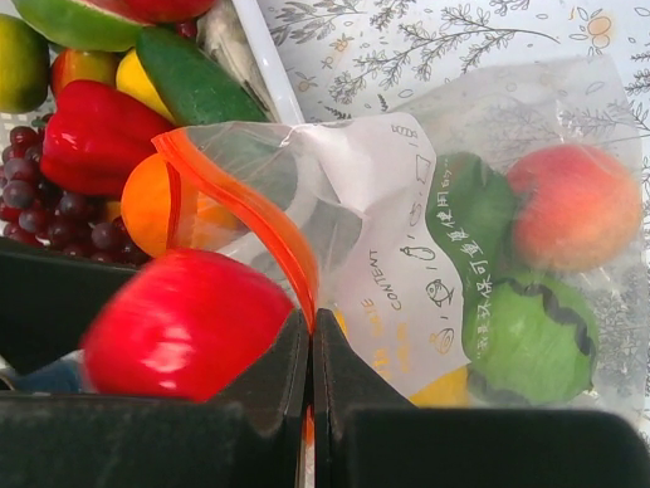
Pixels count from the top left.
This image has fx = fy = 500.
What's the distance from my viewpoint to the point at [148, 3]? In centimeters, please. A rough figure will do. Write numbers in words.
thirty-three centimetres
What's the distance from my viewpoint to the point at [522, 377]? In centimeters, please. A rough figure will do. Write numbers in words.
twenty-seven centimetres
What's the distance from my viewpoint to the point at [474, 331]? In centimeters, please. A rough figure will do. Write numbers in words.
twenty-seven centimetres
What's the distance from my viewpoint to the point at [239, 345]? In centimeters, please. A rough figure will do. Write numbers in words.
sixteen centimetres
What's the distance from my viewpoint to the point at [94, 306]? In centimeters, please. A rough figure will do. Write numbers in words.
twenty-one centimetres
What's the distance from my viewpoint to the point at [541, 299]? In centimeters, please. A rough figure will do. Write numbers in words.
twenty-eight centimetres
What's the distance between the point at [474, 331] and the point at [541, 299]? In centimeters, please. A rough figure will do. Write numbers in words.
four centimetres
